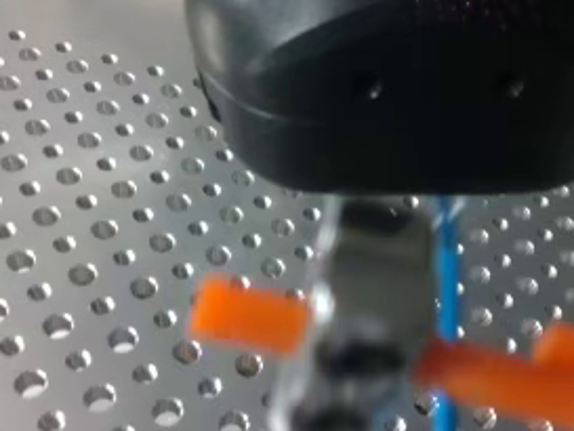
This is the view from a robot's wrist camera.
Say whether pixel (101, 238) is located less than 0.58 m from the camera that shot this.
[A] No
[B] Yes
B
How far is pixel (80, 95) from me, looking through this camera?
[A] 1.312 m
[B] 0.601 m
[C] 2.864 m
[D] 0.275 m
D
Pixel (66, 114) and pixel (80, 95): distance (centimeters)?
1.2 cm.
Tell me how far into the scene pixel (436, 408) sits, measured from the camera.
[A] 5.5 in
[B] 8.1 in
B
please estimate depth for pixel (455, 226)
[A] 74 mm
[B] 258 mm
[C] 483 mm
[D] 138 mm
B
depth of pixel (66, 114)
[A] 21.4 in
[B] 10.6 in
B
